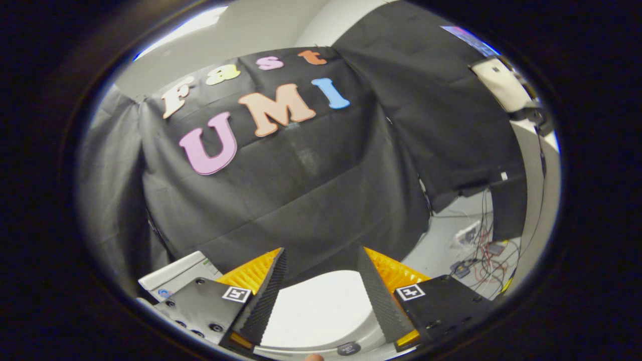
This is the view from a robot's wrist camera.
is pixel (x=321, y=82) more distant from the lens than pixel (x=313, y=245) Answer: yep
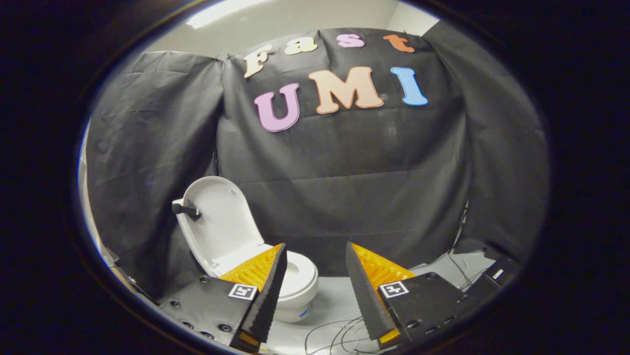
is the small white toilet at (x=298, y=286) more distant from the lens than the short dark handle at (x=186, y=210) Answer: nope
